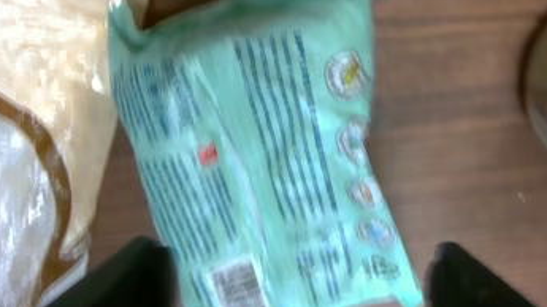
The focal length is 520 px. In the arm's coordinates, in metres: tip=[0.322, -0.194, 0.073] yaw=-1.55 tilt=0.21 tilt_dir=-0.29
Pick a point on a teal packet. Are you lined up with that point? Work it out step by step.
Teal packet: pixel (243, 79)
Where the gripper would land: (282, 158)
Error right in the picture ~ -0.011 m
Error up in the picture ~ 0.023 m
Picture right, in the arm's axes = (cos(yaw), sin(yaw)) = (cos(-1.55), sin(-1.55)) = (0.021, -1.000)
Picture up, in the arm's axes = (-sin(yaw), cos(yaw)) = (1.000, 0.021)
Move = error right * picture right + error up * picture up = -0.011 * (0.021, -1.000) + 0.023 * (1.000, 0.021) = (0.023, 0.011) m
Goal = tip + move = (0.322, -0.194) + (0.023, 0.011) = (0.345, -0.183) m
Distance to move = sqrt(0.023**2 + 0.011**2) = 0.025 m
Lined up (within 0.02 m)? 0.025 >= 0.02, so no
